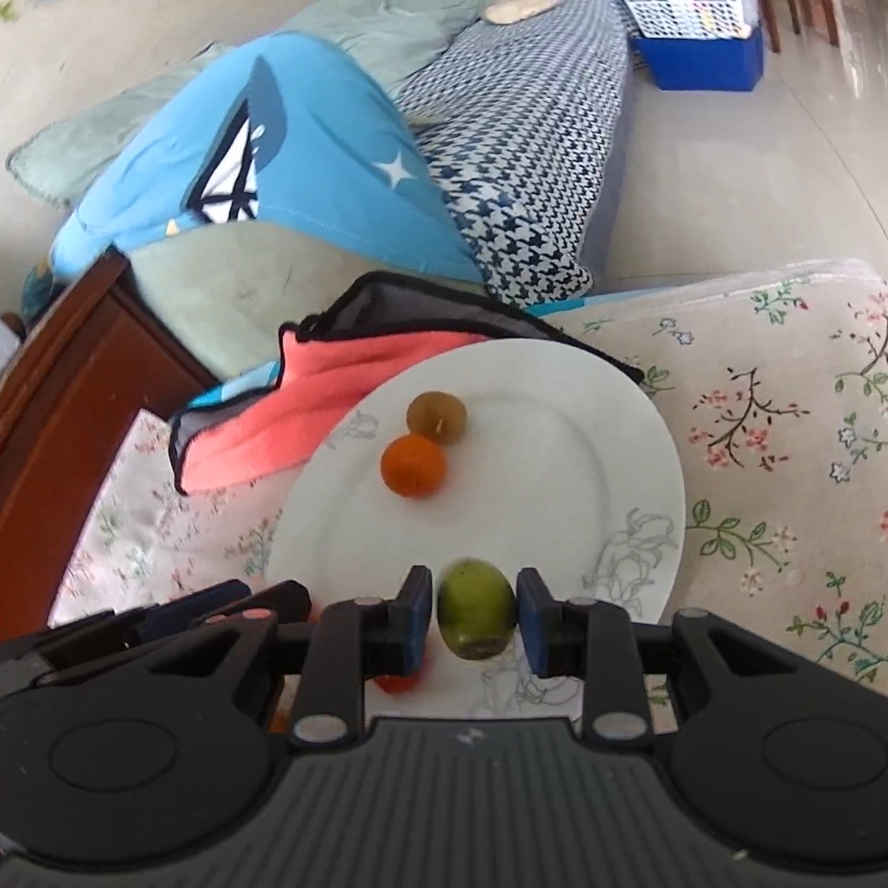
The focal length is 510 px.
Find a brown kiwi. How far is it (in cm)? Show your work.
Pixel: (436, 417)
Opposite edges: (409, 404), (466, 427)
Apparent size = sqrt((466 - 409)^2 + (427 - 404)^2) = 61 px
True size ≈ 3.0 cm
Depth = focal length * true size / apparent size = 510 * 3.0 / 61 = 25.1 cm
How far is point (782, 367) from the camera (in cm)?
20.4
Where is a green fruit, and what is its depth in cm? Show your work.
Pixel: (477, 608)
Opposite edges: (476, 559), (476, 660)
Apparent size = 660 - 559 = 101 px
True size ≈ 2.8 cm
Depth = focal length * true size / apparent size = 510 * 2.8 / 101 = 14.1 cm
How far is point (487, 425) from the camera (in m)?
0.247
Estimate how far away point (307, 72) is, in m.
0.218
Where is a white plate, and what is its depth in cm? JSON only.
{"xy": [613, 438], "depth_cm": 20.5}
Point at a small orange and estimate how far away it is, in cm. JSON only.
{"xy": [413, 466], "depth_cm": 22.7}
